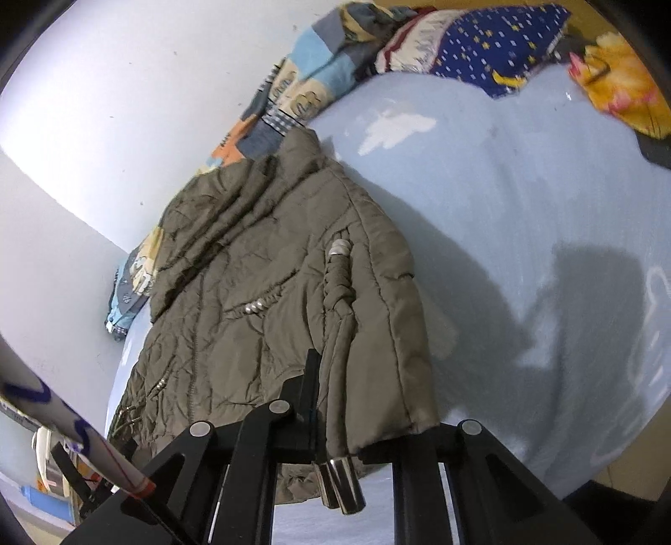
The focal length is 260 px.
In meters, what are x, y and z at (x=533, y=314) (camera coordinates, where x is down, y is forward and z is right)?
(0.014, 0.118, 0.118)

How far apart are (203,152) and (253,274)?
107.7 centimetres

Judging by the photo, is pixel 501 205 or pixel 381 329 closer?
pixel 381 329

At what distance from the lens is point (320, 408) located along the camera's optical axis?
0.266 feet

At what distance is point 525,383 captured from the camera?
10.4 cm

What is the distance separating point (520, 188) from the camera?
0.514 ft

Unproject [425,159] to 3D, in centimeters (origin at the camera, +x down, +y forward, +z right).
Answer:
(-14.3, 24.5, 10.2)

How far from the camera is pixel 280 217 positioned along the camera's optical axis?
0.319 metres

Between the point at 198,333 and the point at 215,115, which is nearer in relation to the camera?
the point at 198,333

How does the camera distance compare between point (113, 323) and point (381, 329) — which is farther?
point (113, 323)

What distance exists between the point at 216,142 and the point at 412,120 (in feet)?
3.380

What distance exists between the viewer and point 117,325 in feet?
2.835

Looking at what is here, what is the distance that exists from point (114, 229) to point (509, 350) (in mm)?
1718

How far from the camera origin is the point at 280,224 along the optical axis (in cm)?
30.5

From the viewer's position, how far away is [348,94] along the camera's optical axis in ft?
1.932

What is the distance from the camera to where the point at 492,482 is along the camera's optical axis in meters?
0.042

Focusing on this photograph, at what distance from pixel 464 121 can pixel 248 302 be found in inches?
13.02

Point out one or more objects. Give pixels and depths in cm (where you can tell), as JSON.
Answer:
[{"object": "pale blue fleece bed cover", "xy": [524, 201], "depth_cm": 15.1}, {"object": "patchwork quilt", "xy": [302, 92], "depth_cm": 55.2}, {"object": "white wall", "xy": [125, 84]}, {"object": "olive-brown quilted padded jacket", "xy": [251, 293], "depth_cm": 25.8}]
